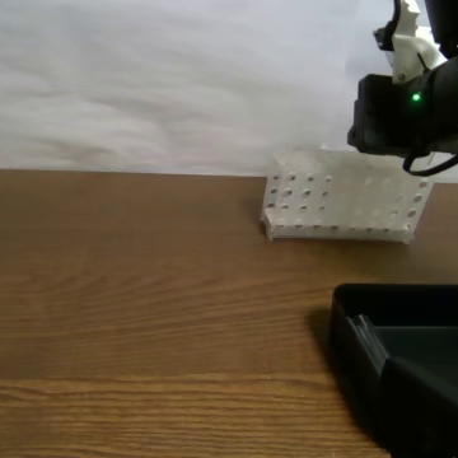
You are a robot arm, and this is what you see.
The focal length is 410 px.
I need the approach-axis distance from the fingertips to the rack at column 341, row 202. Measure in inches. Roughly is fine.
About 15 in
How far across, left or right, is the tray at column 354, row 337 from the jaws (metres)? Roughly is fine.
0.13 m to the right
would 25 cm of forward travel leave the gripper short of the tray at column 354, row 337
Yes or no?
No
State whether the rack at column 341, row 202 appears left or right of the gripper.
Right
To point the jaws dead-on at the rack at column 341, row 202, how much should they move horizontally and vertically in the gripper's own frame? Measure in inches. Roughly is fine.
7 in to the right; 4 in down
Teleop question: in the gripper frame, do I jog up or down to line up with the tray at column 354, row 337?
Down
